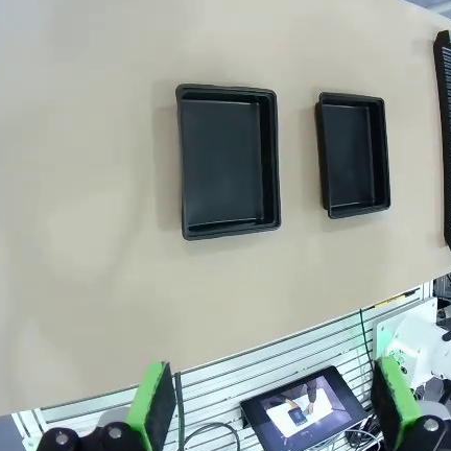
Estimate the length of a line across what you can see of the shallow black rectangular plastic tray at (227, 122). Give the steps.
Real span ≈ 19.0 cm
Opposite edges: (225, 87), (232, 234)
Span in pixels = sqrt((232 - 225)^2 + (234 - 87)^2) = 147 px
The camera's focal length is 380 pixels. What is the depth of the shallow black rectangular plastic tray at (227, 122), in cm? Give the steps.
Depth = focal length * real span / span in pixels = 380 * 19.0 / 147 = 49.1 cm
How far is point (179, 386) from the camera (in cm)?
61.6
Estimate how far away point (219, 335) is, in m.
0.53
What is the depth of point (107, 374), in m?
0.45
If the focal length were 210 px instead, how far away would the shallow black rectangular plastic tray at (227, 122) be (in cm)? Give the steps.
Depth = focal length * real span / span in pixels = 210 * 19.0 / 147 = 27.1 cm
